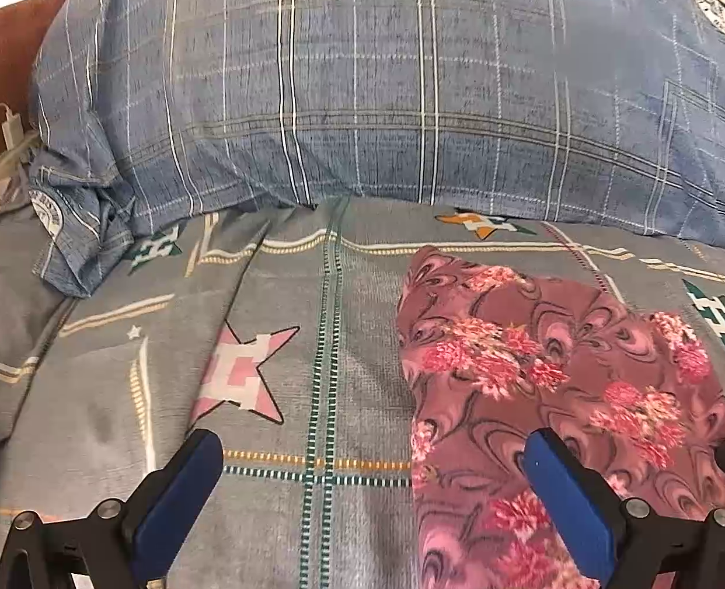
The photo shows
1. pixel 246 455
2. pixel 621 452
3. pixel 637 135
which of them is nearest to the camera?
pixel 621 452

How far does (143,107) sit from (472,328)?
446 millimetres

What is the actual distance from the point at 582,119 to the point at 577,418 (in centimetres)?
34.8

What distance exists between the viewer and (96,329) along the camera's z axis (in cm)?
25.6

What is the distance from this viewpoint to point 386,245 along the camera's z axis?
0.303 m

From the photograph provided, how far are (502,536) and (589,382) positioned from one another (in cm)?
8.9

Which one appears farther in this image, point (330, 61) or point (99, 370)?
point (330, 61)

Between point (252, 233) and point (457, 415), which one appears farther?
point (252, 233)

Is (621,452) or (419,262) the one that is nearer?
(621,452)

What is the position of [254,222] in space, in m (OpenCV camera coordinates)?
(-0.109, -0.075, 0.350)

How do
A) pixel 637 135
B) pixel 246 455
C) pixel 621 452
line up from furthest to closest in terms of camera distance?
pixel 637 135 > pixel 246 455 > pixel 621 452

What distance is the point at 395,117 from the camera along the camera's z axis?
0.347 meters

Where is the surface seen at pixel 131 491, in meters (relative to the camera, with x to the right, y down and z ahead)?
(-0.132, 0.106, 0.148)

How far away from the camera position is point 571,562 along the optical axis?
0.296 feet

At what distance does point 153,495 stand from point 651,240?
505mm

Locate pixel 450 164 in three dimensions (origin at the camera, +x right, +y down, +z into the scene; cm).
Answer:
(9.4, -14.3, 36.6)

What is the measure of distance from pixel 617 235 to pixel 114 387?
0.511 meters

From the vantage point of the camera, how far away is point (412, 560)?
0.129 meters

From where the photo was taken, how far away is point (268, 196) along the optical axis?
39.1 cm

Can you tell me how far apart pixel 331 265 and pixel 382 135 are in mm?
170

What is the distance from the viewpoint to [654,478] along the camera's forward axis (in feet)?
0.351

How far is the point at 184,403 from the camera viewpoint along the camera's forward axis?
0.613ft

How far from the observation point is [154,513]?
0.192 ft
